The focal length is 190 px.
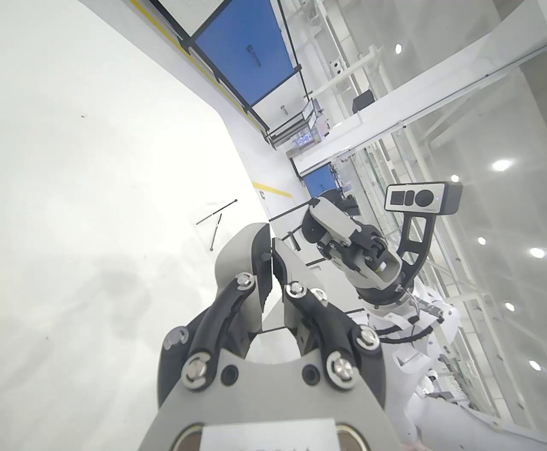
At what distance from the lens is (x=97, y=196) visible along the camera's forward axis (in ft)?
0.663

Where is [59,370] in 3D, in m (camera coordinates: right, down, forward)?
(-0.152, 0.103, 0.139)

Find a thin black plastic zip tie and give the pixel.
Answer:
(215,235)

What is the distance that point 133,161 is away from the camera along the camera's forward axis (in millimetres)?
258

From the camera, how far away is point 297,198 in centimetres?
295.5

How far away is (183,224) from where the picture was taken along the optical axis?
0.295 m

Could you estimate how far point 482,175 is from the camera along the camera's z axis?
2.837 meters

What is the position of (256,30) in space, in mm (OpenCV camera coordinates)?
(-93, -1727, 1665)

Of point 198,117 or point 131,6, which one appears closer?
point 198,117

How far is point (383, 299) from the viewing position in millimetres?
221

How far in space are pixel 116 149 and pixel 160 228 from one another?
111mm

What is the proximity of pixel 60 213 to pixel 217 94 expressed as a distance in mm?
2214

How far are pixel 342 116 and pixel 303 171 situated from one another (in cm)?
143.8

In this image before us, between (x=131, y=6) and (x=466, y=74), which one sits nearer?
(x=131, y=6)

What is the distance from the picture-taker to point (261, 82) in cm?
210.0

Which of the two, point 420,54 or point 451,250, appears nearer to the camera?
point 420,54

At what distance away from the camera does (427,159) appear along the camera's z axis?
343.1 centimetres

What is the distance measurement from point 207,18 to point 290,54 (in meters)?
0.827
